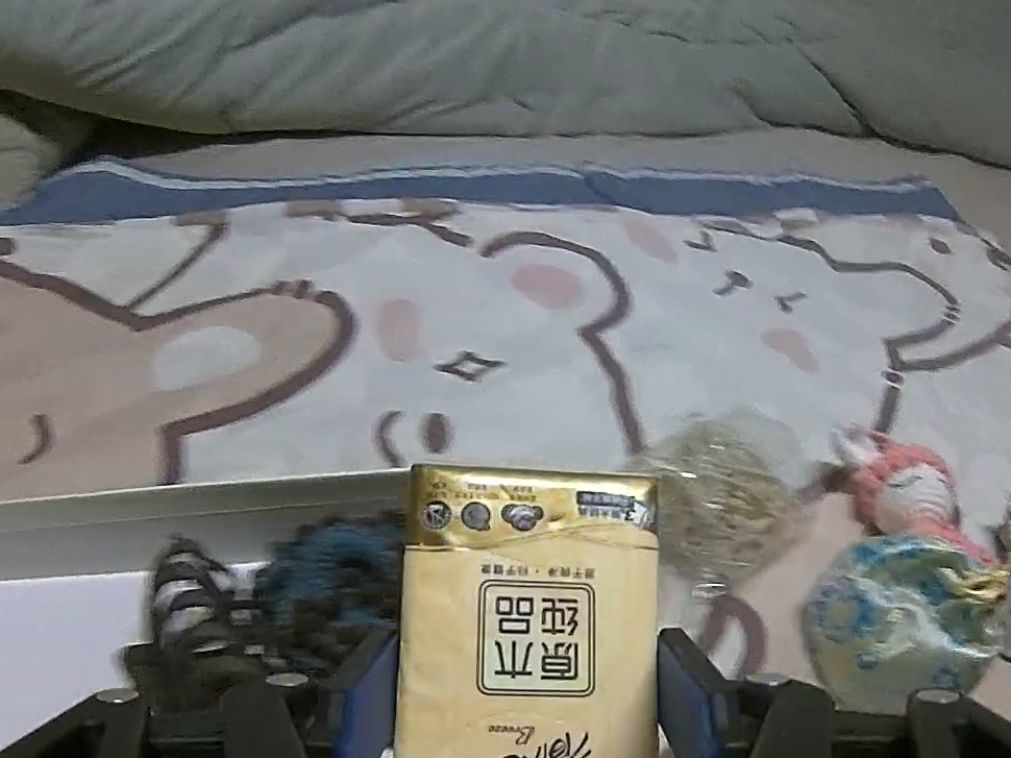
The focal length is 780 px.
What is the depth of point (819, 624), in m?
0.333
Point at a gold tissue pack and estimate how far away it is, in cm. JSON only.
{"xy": [527, 670], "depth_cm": 14.1}
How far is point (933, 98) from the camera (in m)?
0.791
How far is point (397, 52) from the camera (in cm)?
61.2
